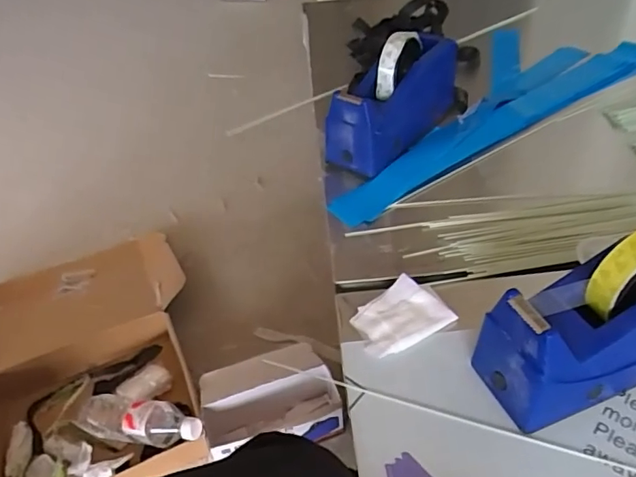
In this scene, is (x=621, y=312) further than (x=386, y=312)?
No

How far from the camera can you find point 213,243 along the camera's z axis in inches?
48.58

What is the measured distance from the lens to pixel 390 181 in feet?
1.96

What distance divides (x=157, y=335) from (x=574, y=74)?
826 mm

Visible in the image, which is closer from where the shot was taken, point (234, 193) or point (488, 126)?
point (488, 126)

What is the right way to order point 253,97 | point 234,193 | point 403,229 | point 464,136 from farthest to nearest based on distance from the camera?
point 253,97
point 234,193
point 464,136
point 403,229

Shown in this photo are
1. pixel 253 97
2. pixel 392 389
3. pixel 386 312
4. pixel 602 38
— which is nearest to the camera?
pixel 392 389

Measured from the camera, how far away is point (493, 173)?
0.60m

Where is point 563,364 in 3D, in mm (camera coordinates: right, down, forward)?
(159, 81, 339)

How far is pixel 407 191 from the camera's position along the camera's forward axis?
1.916ft

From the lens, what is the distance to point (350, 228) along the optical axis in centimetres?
55.8

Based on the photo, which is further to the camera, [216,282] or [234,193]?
[234,193]

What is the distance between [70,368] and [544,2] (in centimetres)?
119.8

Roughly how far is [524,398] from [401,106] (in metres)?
0.36

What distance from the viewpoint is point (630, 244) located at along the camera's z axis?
1.147ft

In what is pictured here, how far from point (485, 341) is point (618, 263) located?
0.349 ft

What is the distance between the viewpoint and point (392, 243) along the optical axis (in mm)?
540

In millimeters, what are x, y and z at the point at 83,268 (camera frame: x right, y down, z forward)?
(-534, 68, 1191)

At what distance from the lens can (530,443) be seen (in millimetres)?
375

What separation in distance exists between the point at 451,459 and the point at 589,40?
1038mm

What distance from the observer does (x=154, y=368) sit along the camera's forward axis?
917 millimetres

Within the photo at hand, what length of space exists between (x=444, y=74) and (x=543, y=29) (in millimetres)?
597

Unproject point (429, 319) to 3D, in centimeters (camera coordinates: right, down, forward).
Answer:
(9.8, 7.1, 45.6)
